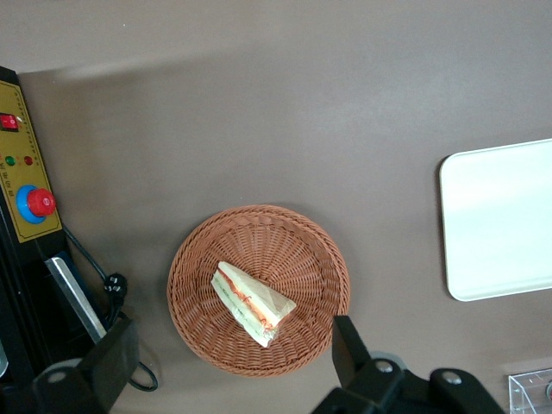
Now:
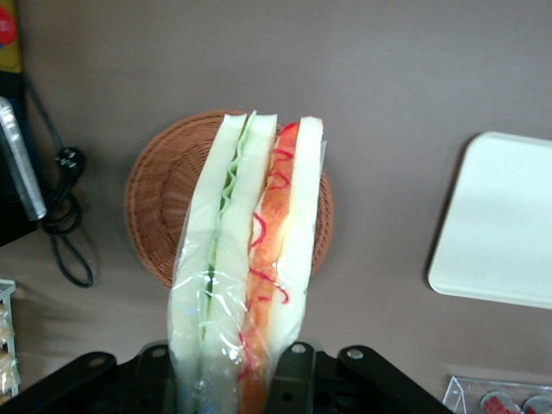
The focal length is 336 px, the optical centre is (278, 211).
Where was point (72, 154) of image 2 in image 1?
[115, 280]
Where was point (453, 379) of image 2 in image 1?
[510, 378]
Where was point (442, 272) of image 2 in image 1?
[460, 283]
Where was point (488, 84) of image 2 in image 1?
[437, 117]
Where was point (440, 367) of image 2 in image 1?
[495, 370]
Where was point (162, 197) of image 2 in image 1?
[197, 292]
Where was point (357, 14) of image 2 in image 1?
[311, 99]
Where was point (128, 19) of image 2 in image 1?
[134, 161]
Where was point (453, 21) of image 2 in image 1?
[389, 80]
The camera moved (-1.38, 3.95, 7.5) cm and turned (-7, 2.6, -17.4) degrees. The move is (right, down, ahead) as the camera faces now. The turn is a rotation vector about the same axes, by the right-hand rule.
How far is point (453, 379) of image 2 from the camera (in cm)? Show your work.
Match in image 1: (510, 378)
Lens distortion: small
Corrected for the turn = (510, 378) rotated by (7, -2.6, 17.4) degrees = (427, 380)
Shift in x = 427 - 453 = -26 px
Pixels from centre = 427 - 278 = 149 px
Depth = (focal length * move right - pixels from centre * move ahead) / shift = (336 * (-1.38) - 149 * 7.5) / (-26) = (-463.68 - 1117.5) / (-26) = -1581.18 / (-26) = 60.8 cm
